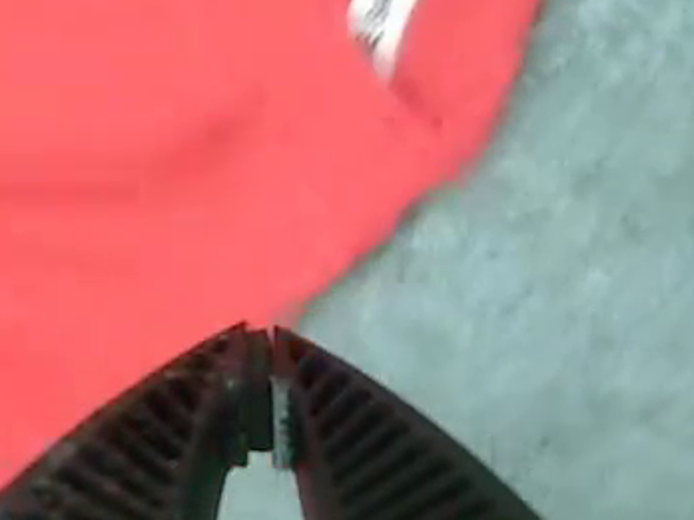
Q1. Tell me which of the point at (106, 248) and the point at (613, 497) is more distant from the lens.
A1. the point at (613, 497)

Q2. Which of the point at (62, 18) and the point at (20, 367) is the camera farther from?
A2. the point at (20, 367)

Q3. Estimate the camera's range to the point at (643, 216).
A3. 7.7 in

